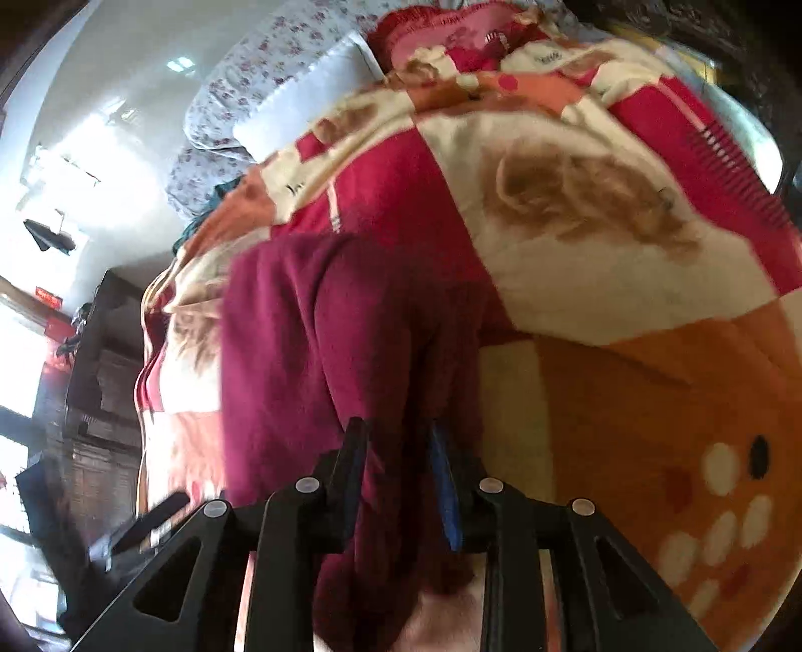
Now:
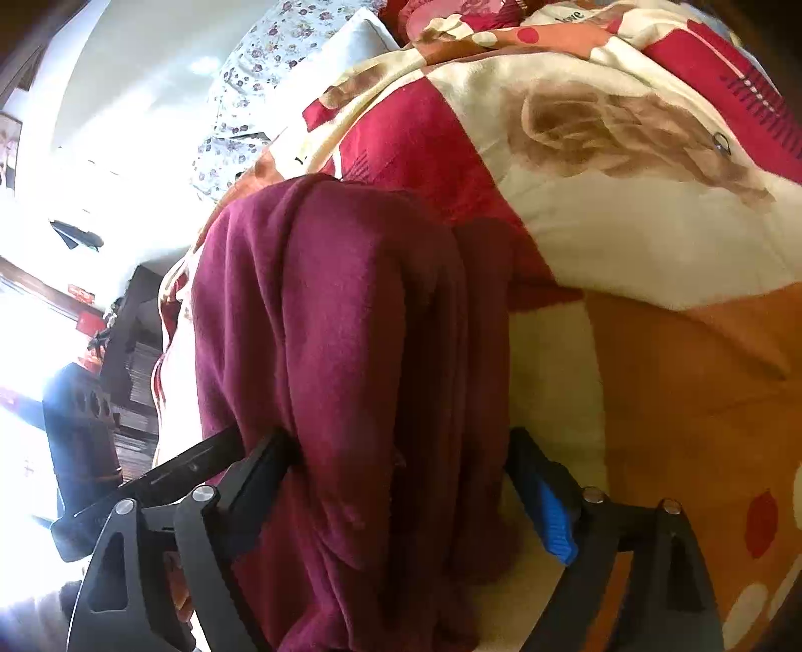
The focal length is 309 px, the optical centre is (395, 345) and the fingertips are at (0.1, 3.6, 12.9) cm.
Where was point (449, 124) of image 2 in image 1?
[436, 181]
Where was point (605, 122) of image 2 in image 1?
[565, 186]
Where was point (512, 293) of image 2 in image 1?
[481, 337]
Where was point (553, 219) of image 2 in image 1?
[515, 277]
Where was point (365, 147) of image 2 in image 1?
[361, 192]
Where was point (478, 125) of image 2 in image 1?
[460, 184]
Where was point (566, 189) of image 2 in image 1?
[527, 251]
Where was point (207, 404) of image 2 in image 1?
[236, 418]
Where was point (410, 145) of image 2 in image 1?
[402, 198]
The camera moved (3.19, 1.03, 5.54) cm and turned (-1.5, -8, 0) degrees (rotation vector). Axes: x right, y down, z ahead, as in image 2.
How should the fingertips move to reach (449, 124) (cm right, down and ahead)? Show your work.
Match in image 1: (436, 181)
Lens distortion: too large to triangulate
Estimated depth ≈ 19.2 cm
Right of the camera ≈ 4.2 cm
Down from the camera ≈ -17.3 cm
Offset = (right, down, depth) - fingertips = (4.2, -17.3, 19.2) - (0.1, 3.6, 12.9) = (4.1, -20.9, 6.3) cm
Between the fingers? no
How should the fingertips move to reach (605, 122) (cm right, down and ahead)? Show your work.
Match in image 1: (565, 186)
Lens distortion: too large to triangulate
Estimated depth ≈ 13.4 cm
Right of the camera ≈ 14.7 cm
Down from the camera ≈ -15.7 cm
Offset = (right, down, depth) - fingertips = (14.7, -15.7, 13.4) - (0.1, 3.6, 12.9) = (14.6, -19.3, 0.5) cm
Between the fingers? no
